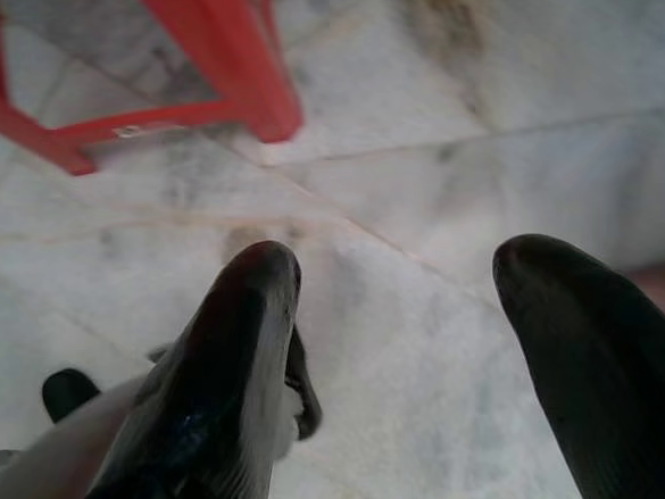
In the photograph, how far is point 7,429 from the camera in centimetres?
61.5

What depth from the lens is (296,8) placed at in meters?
0.618

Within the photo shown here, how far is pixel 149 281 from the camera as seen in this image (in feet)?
2.049

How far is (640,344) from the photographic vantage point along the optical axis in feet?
0.204

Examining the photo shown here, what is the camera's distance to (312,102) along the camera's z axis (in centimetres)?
61.8

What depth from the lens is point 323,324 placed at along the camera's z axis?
61.8 centimetres

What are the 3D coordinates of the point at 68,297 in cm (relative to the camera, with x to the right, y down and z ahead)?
(-35.8, 6.5, 62.2)

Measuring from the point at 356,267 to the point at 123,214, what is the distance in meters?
0.325

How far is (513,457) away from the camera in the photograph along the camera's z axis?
23.93 inches

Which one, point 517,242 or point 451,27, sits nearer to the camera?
point 517,242

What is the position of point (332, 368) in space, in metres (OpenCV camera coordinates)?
(0.000, 0.159, 0.614)

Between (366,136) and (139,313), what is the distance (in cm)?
38.9

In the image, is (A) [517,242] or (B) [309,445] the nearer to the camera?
(A) [517,242]

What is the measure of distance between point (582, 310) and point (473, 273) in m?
0.564

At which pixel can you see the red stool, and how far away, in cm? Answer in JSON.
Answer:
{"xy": [239, 81], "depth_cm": 41.2}

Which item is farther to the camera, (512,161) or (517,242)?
(512,161)

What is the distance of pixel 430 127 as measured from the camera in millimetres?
616

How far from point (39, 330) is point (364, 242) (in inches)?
17.94
